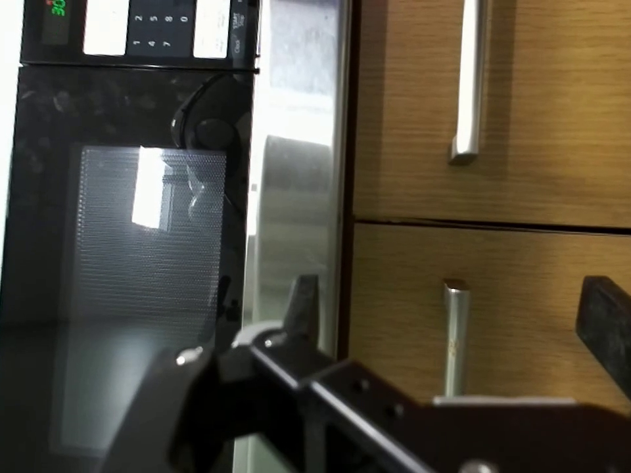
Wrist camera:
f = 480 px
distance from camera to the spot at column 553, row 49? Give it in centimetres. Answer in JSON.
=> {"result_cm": 22.5}
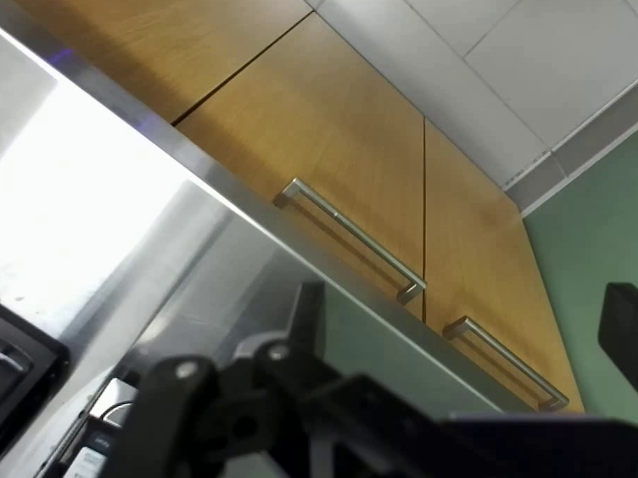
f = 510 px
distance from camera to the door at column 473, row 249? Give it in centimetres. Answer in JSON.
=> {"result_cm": 79.6}
